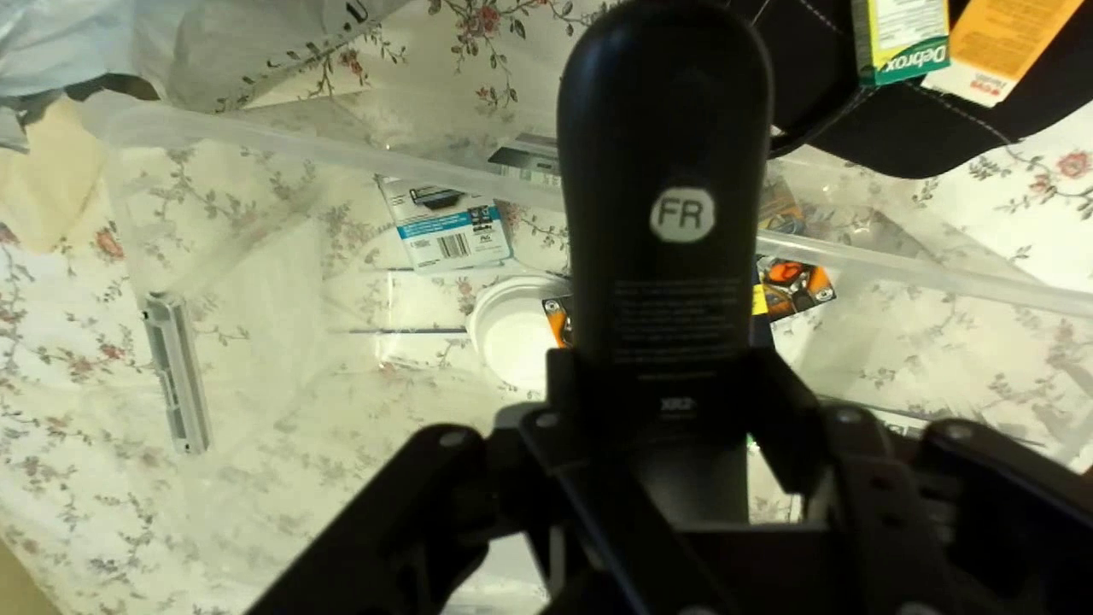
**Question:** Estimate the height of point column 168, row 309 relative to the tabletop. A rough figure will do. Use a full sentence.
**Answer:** Measured up from the tabletop, point column 168, row 309 is at 10 inches.

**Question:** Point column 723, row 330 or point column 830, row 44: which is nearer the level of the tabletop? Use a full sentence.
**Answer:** Of point column 723, row 330 and point column 830, row 44, point column 830, row 44 is lower.

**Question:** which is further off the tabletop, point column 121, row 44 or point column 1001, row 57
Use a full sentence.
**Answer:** Of point column 121, row 44 and point column 1001, row 57, point column 121, row 44 is higher.

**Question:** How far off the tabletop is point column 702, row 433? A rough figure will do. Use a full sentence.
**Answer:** Relative to the tabletop, the height of point column 702, row 433 is 17 inches.

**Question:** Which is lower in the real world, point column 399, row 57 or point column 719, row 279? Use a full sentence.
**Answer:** The one that's lower is point column 399, row 57.

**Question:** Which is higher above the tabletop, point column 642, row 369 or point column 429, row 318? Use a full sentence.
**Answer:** Of point column 642, row 369 and point column 429, row 318, point column 642, row 369 is higher.

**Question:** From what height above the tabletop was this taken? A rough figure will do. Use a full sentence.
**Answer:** The camera is 21 inches above the tabletop.

